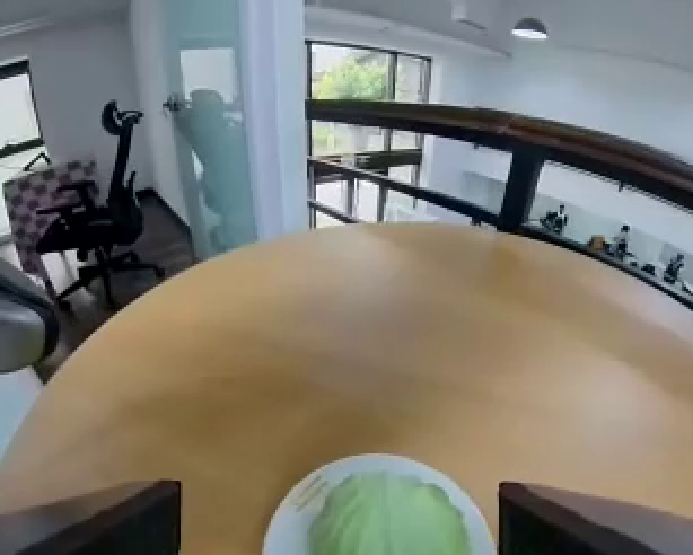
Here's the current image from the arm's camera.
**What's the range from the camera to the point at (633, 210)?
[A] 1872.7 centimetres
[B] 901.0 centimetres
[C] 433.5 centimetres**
[C]

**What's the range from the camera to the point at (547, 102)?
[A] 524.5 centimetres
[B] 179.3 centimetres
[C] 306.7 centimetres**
[A]

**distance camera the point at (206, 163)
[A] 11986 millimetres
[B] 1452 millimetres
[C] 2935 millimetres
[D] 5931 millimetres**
[B]

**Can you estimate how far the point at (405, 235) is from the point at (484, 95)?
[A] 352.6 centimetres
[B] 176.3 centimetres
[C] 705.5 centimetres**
[C]

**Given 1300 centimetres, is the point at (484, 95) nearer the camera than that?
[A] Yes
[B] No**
[A]

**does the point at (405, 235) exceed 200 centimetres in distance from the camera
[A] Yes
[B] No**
[B]

